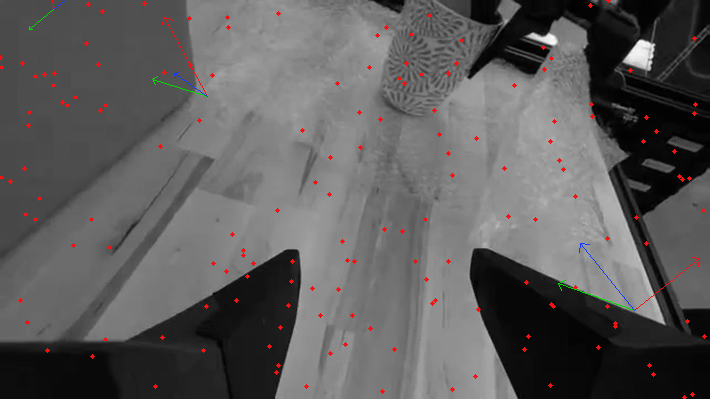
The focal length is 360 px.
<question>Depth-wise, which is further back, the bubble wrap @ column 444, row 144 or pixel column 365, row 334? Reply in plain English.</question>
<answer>Comparing the bubble wrap @ column 444, row 144 with pixel column 365, row 334, the object at greater depth is the bubble wrap @ column 444, row 144.</answer>
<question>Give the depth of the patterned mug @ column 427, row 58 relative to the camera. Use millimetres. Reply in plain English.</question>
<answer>The patterned mug @ column 427, row 58 appears at a camera distance of 317 mm.</answer>
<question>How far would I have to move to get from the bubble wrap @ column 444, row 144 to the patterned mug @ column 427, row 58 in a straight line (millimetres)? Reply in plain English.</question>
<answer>The segment joining the bubble wrap @ column 444, row 144 and the patterned mug @ column 427, row 58 has a length of 82 mm.</answer>
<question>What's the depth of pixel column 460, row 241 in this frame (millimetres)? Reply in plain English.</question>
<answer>Pixel column 460, row 241 appears at a camera distance of 279 mm.</answer>
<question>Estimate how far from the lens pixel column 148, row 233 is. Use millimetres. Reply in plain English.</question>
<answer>In this image, the depth of pixel column 148, row 233 is roughly 225 mm.</answer>
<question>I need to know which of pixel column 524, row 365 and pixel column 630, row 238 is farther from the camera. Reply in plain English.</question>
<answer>For pixel column 524, row 365 versus pixel column 630, row 238, the deeper object is pixel column 630, row 238.</answer>
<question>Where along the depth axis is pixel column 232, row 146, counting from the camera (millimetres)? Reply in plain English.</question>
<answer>From the viewpoint of this photo, pixel column 232, row 146 is 286 mm away.</answer>
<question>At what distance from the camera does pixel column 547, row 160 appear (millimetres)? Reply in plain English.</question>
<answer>Pixel column 547, row 160 has a depth from the camera of 375 mm.</answer>
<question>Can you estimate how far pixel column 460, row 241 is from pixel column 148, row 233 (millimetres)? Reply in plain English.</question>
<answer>Measured in 3D, the distance from pixel column 148, row 233 to pixel column 460, row 241 is 219 mm.</answer>
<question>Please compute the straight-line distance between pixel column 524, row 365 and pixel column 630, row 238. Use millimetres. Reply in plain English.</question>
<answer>The direct distance between pixel column 524, row 365 and pixel column 630, row 238 works out to 325 mm.</answer>
